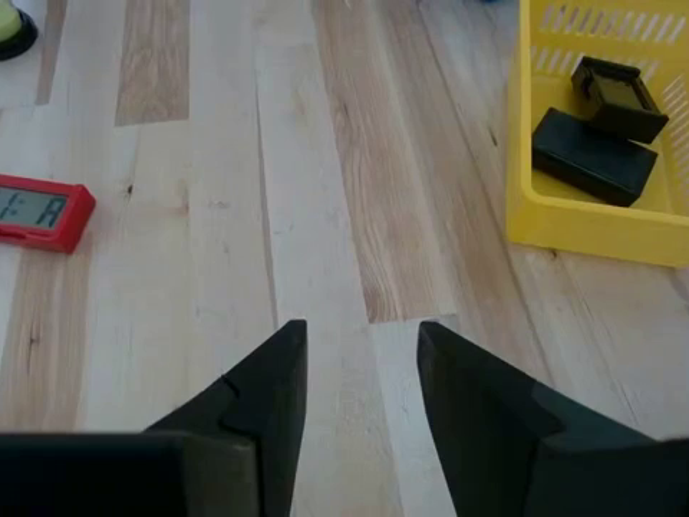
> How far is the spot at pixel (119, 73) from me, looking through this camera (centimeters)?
About 30.2 cm.
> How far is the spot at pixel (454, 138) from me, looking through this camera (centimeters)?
About 28.3 cm.
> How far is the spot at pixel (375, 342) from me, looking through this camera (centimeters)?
About 22.3 cm.
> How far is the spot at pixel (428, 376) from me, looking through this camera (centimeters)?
About 9.7 cm.
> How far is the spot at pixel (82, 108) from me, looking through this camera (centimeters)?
About 28.7 cm.
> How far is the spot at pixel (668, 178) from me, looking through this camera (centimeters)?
About 26.4 cm.
